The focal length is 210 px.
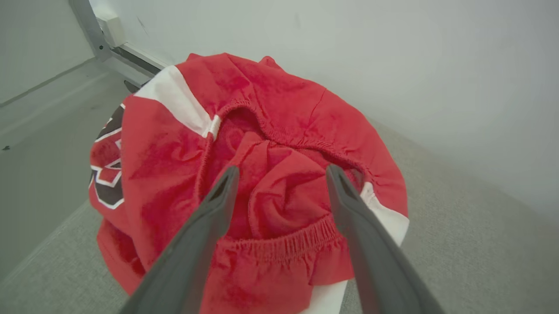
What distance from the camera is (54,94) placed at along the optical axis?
60.7 cm

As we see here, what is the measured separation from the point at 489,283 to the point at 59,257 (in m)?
0.42

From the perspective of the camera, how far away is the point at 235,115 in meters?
0.20

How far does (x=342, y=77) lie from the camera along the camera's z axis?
447mm

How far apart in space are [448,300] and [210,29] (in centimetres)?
65.0

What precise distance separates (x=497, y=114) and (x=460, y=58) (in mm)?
128

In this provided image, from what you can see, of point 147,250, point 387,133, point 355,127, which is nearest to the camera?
point 147,250

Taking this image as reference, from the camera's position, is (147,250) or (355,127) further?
(355,127)

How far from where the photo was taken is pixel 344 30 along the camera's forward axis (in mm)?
387

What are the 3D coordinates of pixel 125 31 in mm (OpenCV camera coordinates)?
(-489, -429, 638)

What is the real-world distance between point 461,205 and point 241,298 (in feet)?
0.98

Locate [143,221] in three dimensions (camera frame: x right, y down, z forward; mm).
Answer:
(-94, 38, 143)

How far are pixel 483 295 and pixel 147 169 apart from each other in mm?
335

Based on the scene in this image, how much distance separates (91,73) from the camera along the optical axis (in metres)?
0.65

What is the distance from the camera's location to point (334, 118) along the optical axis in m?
0.22

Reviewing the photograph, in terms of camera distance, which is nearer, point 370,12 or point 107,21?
point 370,12

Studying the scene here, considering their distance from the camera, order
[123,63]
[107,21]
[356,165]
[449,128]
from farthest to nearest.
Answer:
1. [123,63]
2. [107,21]
3. [449,128]
4. [356,165]

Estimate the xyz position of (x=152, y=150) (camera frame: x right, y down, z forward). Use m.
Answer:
(-0.097, -0.013, 0.159)

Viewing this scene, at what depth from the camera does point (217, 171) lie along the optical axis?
167 mm

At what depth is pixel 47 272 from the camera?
0.16 meters

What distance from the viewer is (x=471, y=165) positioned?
44.9cm

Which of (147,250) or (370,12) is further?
(370,12)

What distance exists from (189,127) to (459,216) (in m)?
0.33
